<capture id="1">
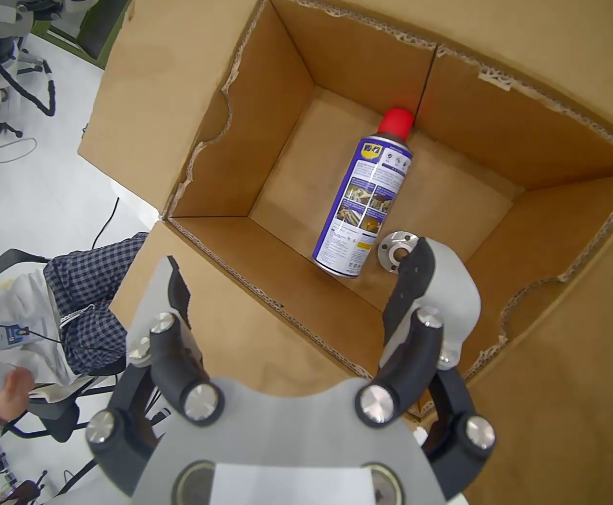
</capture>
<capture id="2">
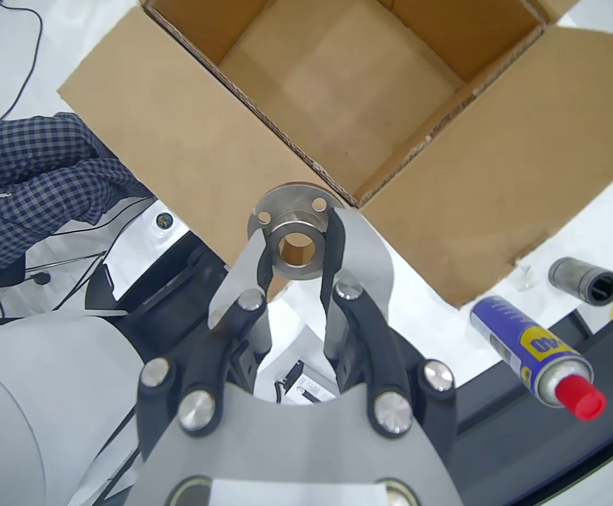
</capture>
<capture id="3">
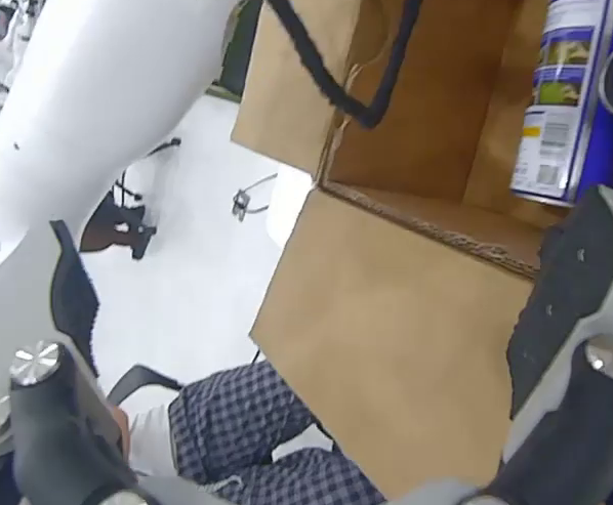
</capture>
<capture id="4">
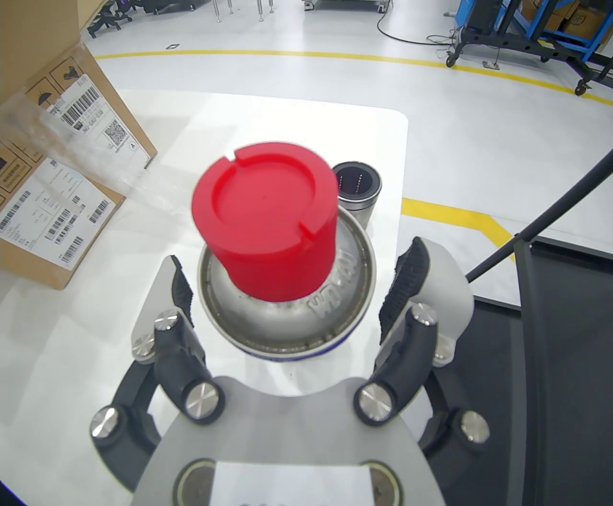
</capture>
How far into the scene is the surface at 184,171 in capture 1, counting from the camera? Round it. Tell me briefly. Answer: Roughly 22 cm.
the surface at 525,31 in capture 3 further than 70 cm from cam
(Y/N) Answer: N
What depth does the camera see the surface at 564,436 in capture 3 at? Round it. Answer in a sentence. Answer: That's 7 cm.
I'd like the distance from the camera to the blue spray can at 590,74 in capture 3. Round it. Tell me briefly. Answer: Close to 27 cm.
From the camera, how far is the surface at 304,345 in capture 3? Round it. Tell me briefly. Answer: Close to 32 cm.
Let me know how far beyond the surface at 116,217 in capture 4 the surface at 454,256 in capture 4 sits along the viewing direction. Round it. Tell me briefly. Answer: 64 cm, approximately.
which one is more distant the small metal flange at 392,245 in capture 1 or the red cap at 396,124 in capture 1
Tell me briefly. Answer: the small metal flange
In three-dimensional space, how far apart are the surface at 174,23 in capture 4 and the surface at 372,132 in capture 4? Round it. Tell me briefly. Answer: Estimated: 419 cm.
